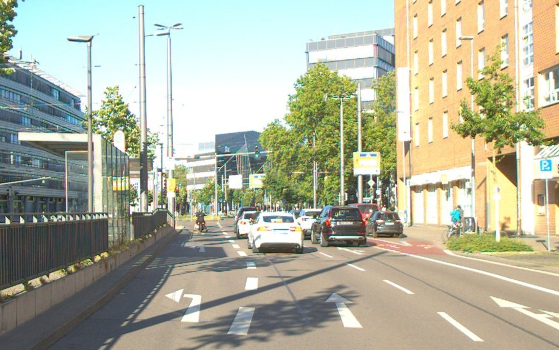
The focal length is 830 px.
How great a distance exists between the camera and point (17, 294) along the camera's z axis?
31.8ft

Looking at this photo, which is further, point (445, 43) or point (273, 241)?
point (445, 43)

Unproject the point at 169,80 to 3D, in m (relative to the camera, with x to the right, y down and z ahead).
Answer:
(-8.11, -6.62, 60.71)

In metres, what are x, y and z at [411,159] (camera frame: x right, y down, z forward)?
(10.82, -1.20, 69.31)

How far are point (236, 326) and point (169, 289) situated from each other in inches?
191

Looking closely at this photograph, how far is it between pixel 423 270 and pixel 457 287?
4.50 metres

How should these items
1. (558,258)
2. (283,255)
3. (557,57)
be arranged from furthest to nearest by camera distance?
(557,57)
(283,255)
(558,258)

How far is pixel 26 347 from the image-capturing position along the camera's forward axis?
8.29 metres

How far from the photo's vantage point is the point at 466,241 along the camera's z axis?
34082mm

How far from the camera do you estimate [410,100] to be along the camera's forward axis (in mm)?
69568

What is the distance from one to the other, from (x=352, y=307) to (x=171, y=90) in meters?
48.8

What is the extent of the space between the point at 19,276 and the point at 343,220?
86.0 ft

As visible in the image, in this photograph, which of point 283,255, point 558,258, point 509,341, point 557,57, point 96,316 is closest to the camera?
point 509,341

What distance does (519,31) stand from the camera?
152 feet

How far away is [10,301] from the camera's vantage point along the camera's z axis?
30.6 ft

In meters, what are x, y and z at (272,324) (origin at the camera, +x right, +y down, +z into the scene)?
(-0.10, 1.95, 11.31)

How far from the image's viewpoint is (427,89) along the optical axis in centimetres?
6450

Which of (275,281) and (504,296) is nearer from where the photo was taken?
(504,296)

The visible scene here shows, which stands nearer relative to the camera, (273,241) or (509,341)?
(509,341)

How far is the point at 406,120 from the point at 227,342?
200ft

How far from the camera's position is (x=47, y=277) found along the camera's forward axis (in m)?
11.7

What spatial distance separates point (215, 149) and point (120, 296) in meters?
52.0

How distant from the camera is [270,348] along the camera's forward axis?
30.5ft
